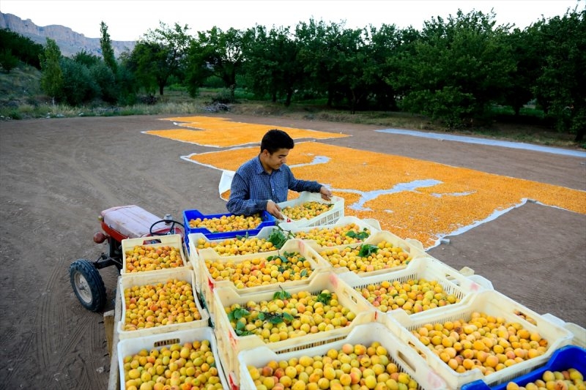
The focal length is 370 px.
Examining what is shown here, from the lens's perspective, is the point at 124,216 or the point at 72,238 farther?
the point at 72,238

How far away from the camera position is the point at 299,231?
3656mm

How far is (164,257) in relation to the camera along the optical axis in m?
3.50

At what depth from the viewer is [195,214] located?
411 cm

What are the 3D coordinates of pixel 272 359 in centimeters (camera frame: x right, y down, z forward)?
(-10, 85, 192)

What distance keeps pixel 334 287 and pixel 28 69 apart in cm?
4632

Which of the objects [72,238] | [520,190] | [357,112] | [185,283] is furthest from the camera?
[357,112]

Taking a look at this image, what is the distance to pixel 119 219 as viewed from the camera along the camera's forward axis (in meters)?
4.77

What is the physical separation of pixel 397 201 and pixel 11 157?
12.5m

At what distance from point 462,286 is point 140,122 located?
24576 mm

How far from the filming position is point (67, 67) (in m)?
32.7

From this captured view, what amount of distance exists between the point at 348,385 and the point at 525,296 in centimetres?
385

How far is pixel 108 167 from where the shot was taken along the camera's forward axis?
11359 mm

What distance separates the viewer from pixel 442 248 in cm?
600

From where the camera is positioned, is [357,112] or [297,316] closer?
[297,316]

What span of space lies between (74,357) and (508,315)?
149 inches

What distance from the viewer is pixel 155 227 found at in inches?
182

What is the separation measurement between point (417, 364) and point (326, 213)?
2422mm

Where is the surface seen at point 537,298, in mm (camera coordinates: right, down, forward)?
(3032, 1291, 4605)

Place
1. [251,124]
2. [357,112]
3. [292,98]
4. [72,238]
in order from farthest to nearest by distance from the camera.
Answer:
[292,98] → [357,112] → [251,124] → [72,238]

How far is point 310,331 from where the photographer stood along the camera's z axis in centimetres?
220

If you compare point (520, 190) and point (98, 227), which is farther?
point (520, 190)

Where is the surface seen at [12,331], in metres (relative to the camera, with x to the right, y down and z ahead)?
(-2.97, 1.45, 3.92)
